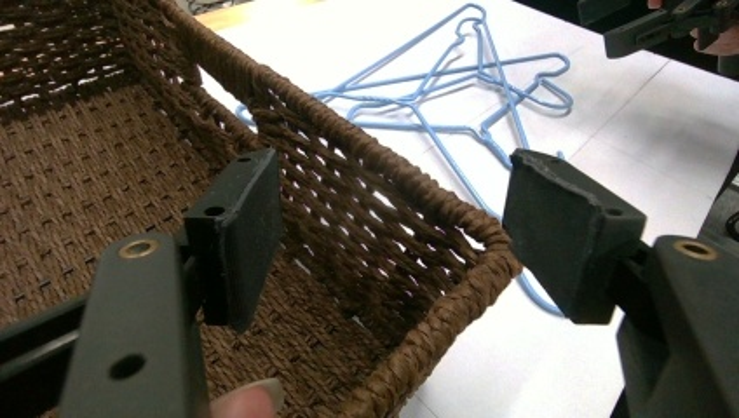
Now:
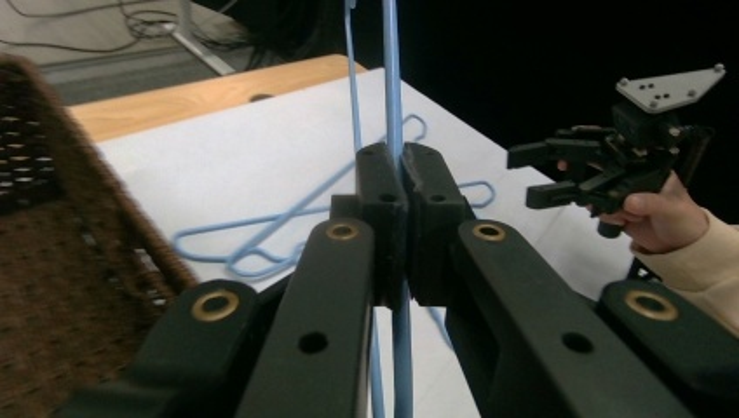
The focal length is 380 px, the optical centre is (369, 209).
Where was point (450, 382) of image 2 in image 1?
hidden
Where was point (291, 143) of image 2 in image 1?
[343, 35]
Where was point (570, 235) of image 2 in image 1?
[668, 96]
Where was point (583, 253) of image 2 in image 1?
[685, 111]
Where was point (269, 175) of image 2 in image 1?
[323, 60]
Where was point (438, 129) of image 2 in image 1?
[498, 15]
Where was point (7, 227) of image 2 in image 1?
[97, 105]
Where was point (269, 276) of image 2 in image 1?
hidden
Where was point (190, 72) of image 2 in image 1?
hidden
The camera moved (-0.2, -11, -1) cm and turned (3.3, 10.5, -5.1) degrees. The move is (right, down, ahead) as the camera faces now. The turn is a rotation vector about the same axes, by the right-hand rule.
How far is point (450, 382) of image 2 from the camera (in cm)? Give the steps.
In image 1: hidden, so can't triangulate
Depth ≈ 31.1 cm
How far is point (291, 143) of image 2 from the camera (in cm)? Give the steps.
In image 1: (343, 35)
Lens distortion: small
With the camera's turn undone = (343, 35) rotated by (-3.3, -10.5, 5.1) degrees = (288, 52)
Parallax in y = 52 - 143 = -91 px
Pixels from centre = 52 - 209 = -157 px
Depth = (focal length × move down - pixels from centre × move ahead) / parallax = (380 × (-11) - (-157) × (-1)) / (-91) = (-4180 - 157) / (-91) = -4337 / (-91) = 47.7 cm
